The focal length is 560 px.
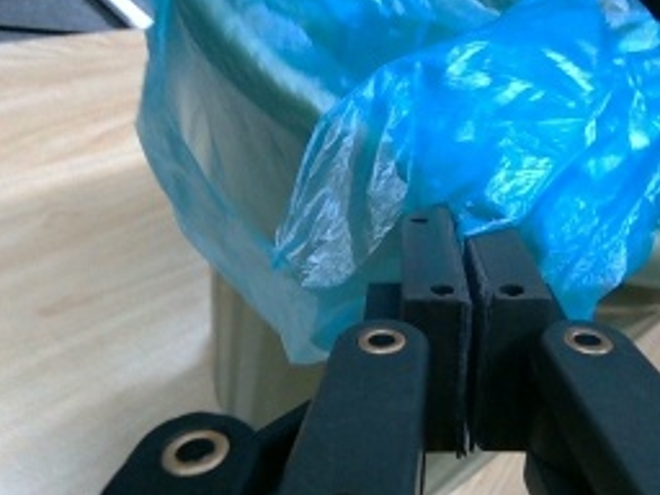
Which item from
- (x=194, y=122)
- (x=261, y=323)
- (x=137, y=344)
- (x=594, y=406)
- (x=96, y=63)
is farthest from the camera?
(x=96, y=63)

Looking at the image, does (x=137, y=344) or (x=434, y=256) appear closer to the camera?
(x=434, y=256)

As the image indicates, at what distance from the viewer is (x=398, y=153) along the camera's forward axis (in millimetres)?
107

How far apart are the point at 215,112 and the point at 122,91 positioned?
0.327 meters

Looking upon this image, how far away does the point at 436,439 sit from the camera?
0.267 feet

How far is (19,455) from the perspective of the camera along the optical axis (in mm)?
249

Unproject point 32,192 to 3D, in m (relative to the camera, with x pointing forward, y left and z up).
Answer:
(0.353, 0.174, 0.033)

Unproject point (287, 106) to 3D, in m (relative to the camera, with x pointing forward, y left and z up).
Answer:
(0.125, 0.009, 0.031)

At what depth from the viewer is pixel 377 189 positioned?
10.9 cm

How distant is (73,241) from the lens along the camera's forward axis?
0.333 metres

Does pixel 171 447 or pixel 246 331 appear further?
pixel 246 331

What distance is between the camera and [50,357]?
28.2 centimetres

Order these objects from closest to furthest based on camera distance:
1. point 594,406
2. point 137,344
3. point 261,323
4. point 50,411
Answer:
point 594,406
point 261,323
point 50,411
point 137,344

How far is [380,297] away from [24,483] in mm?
217

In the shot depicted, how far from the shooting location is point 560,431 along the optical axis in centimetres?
6.9

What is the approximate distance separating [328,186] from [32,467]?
0.207 meters

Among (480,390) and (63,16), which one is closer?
(480,390)

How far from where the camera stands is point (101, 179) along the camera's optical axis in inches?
14.68

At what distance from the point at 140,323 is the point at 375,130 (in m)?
0.232

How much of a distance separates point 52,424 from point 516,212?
0.774 ft

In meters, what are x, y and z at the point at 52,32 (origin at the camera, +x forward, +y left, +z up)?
(1.492, 0.692, 0.545)

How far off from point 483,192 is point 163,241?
0.275 m

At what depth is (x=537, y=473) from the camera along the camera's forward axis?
0.075 m
